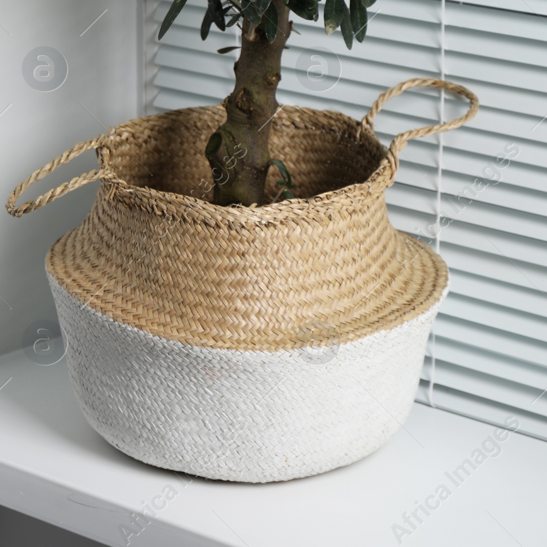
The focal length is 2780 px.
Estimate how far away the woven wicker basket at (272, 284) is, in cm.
201.9
